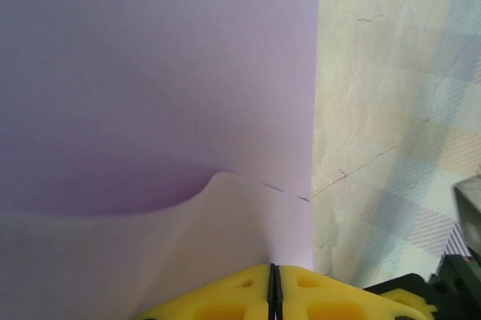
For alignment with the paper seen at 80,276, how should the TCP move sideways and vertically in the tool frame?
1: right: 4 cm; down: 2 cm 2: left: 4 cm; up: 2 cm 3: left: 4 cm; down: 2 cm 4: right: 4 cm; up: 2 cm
2
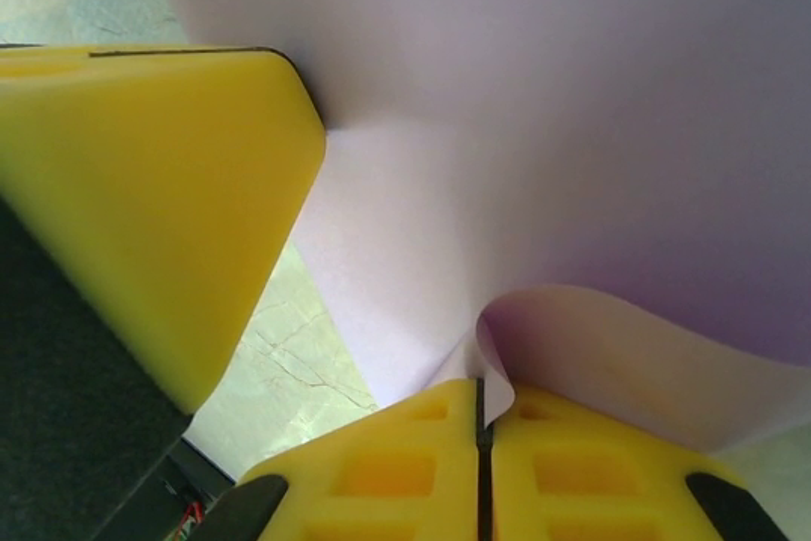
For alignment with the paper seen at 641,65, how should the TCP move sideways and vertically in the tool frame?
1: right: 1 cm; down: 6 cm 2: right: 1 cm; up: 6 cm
2
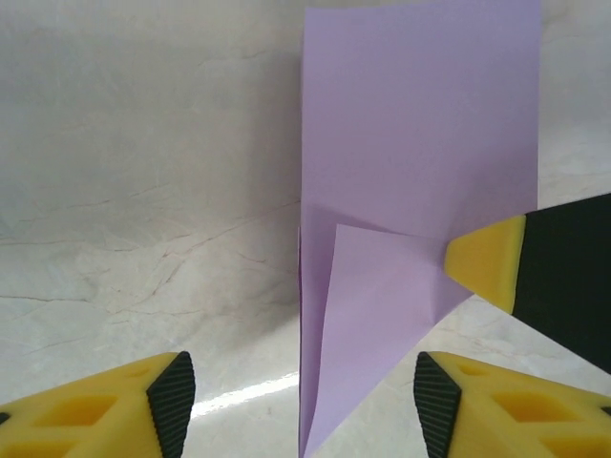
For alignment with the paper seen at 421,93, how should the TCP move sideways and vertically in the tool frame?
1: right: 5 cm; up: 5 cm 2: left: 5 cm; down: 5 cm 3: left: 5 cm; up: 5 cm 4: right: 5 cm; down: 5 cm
1
